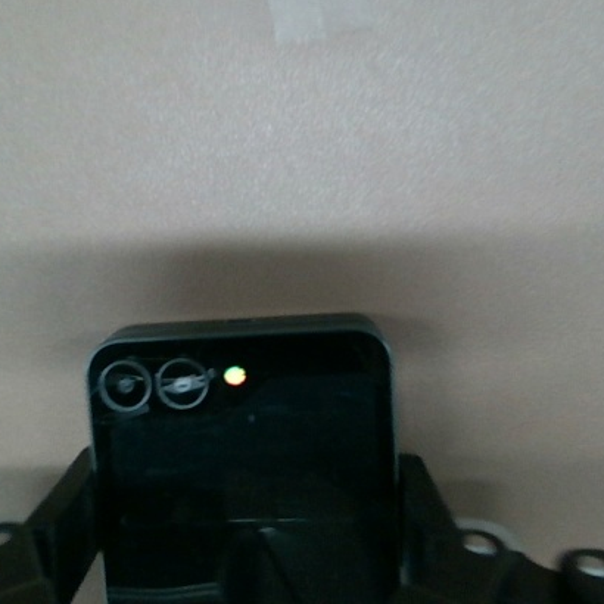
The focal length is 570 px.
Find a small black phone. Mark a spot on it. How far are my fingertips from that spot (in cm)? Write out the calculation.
Where the fingertips would meet: at (253, 472), depth: about 16.4 cm
Small black phone: at (243, 435), depth: about 13.2 cm
Forward = object depth - fingertip depth = 13.2 - 16.4 = -3.2 cm
Right of the fingertips: about 0.0 cm
Down from the fingertips: about -2.1 cm
Total distance = sqrt(forward^2 + right^2 + down^2) = sqrt((-3.2)^2 + 0.0^2 + (-2.1)^2) = 3.8 cm
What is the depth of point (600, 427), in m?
0.140
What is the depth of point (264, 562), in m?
0.133
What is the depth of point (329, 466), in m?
0.132
